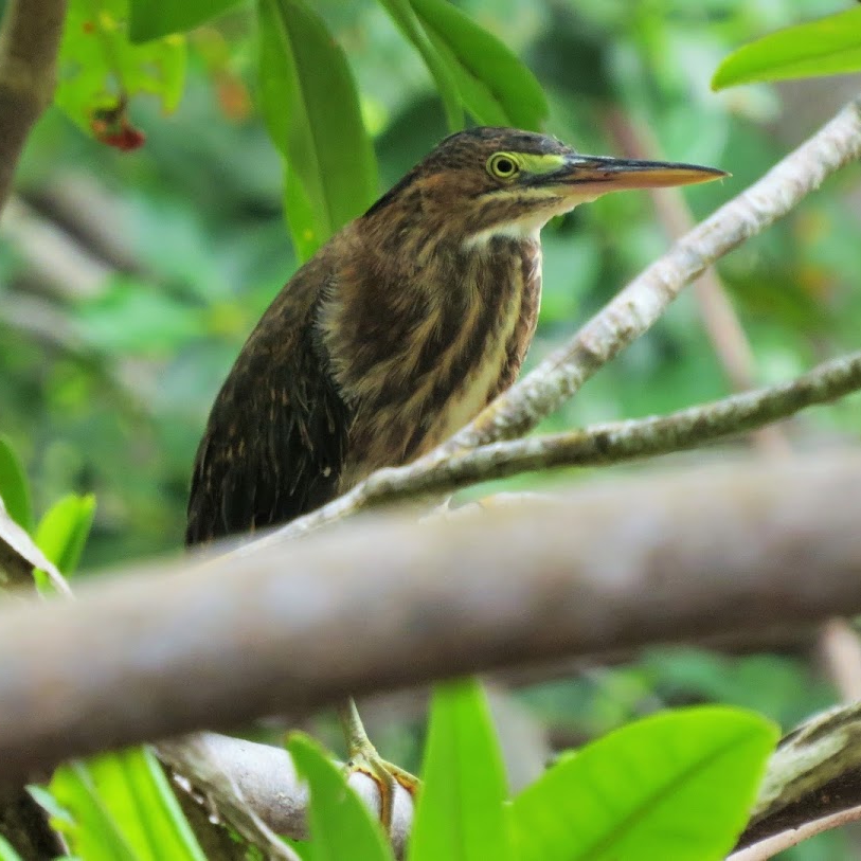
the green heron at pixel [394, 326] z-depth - 85.9 cm
